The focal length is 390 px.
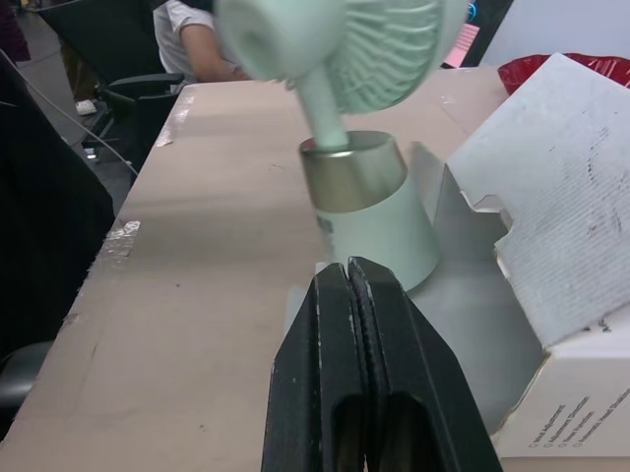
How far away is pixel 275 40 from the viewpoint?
171 mm

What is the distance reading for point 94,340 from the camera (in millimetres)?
236

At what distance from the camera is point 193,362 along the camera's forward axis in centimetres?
22.4

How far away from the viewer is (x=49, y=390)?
21.1cm

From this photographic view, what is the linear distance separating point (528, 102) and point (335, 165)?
0.105 meters

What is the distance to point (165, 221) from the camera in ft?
1.099

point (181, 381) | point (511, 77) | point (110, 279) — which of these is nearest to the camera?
point (181, 381)

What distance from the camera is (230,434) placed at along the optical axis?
19.1cm

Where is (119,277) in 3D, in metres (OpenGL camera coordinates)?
(-0.141, -0.027, -0.281)

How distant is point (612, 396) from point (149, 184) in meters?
0.386

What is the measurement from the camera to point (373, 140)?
0.220m

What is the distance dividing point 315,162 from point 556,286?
0.132 metres

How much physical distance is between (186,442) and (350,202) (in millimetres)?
149

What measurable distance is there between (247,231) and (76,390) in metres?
0.159

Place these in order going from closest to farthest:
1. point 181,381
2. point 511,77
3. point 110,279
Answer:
point 181,381 → point 110,279 → point 511,77

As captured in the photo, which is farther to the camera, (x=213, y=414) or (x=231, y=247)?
(x=231, y=247)

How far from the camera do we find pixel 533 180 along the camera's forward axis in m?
0.172

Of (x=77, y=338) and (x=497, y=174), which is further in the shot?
(x=77, y=338)

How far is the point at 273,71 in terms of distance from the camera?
7.48 inches

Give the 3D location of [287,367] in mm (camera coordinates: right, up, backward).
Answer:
(-5, -21, -66)

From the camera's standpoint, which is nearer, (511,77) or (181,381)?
(181,381)

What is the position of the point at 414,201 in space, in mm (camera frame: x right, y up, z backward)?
(61, 24, -238)

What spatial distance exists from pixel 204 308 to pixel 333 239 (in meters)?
0.096
